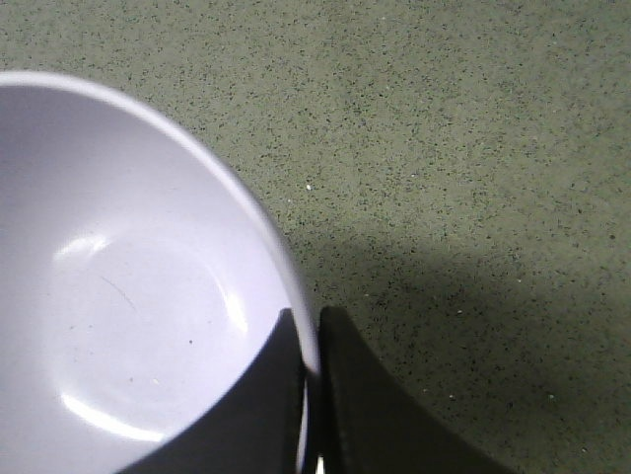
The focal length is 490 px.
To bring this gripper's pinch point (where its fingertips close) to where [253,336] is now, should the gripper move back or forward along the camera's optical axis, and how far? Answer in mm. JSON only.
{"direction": "forward", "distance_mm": 27}

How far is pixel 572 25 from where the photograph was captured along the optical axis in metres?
0.41

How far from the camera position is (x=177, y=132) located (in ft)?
0.39

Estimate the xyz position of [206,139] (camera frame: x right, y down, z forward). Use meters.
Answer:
(-0.093, -0.071, 0.424)

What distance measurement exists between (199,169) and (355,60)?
1.069 ft

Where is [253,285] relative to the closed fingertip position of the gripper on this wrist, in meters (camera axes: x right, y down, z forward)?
(-0.018, -0.011, 0.024)

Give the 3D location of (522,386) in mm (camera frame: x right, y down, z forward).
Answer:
(135, 107, 320)

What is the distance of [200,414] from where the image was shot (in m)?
0.15

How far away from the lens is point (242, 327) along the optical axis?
15.0 centimetres

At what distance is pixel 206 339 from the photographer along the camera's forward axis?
6.11 inches

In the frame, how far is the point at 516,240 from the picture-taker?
353 mm

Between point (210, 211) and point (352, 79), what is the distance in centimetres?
30.9

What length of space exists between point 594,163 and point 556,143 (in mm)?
30

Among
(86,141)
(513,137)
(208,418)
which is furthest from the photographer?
(513,137)

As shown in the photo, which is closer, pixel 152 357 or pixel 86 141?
pixel 86 141

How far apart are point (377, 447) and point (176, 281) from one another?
0.11 metres

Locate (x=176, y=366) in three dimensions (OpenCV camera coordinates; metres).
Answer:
(-0.044, 0.046, 0.157)

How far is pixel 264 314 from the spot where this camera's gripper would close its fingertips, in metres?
0.03

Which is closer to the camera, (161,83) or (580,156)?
(580,156)

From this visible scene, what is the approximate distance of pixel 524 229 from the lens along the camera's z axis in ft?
1.17

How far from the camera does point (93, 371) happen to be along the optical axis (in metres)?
0.16

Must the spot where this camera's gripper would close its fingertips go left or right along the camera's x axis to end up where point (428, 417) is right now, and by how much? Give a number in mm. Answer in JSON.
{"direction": "right", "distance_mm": 17}

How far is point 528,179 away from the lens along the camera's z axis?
36.8 centimetres

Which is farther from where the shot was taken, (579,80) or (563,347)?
(579,80)

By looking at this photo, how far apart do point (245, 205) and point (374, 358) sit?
0.145ft

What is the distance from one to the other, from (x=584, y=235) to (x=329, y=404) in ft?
1.05

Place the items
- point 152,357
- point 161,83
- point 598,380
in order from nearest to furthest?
point 152,357 < point 598,380 < point 161,83
